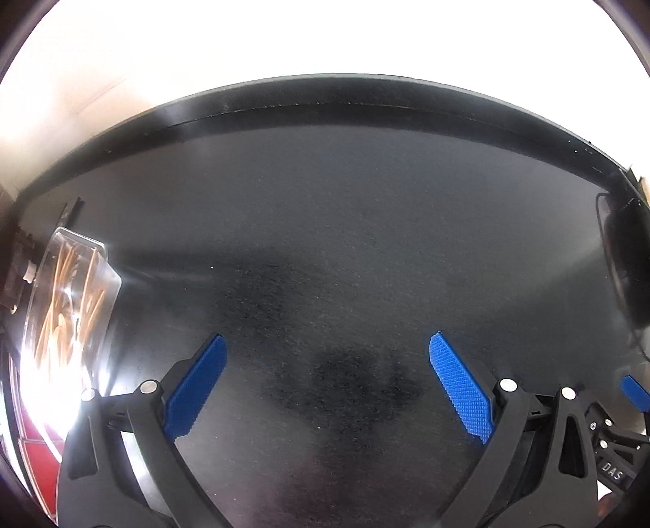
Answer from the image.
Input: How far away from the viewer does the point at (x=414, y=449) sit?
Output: 14.2 centimeters, roughly.
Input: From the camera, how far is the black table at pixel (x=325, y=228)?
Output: The depth is 21.9 centimeters.
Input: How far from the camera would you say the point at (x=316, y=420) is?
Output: The point at (x=316, y=420) sits about 15.8 centimeters away.
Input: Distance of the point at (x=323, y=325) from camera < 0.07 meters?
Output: No
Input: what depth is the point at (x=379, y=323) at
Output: Maybe 18.3 centimeters.
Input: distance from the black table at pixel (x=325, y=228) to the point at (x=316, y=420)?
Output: Around 15.9 centimeters, point to point.
